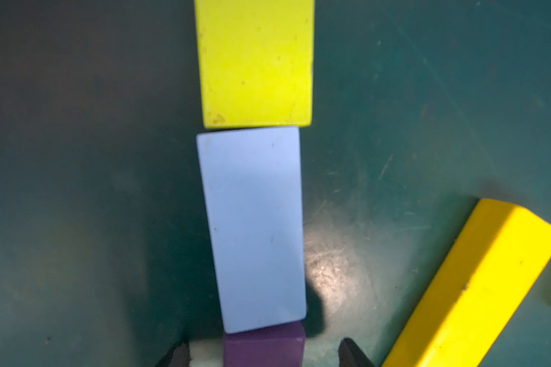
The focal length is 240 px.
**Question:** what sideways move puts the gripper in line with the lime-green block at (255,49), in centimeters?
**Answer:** left: 0.2

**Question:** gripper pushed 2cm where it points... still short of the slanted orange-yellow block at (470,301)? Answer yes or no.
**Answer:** no

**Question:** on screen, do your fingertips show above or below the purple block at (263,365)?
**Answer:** above

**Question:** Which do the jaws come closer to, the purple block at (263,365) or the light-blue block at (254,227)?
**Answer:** purple block

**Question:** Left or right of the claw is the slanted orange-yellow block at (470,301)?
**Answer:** right

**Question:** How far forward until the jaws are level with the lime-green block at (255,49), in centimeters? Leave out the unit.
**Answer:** 0.7

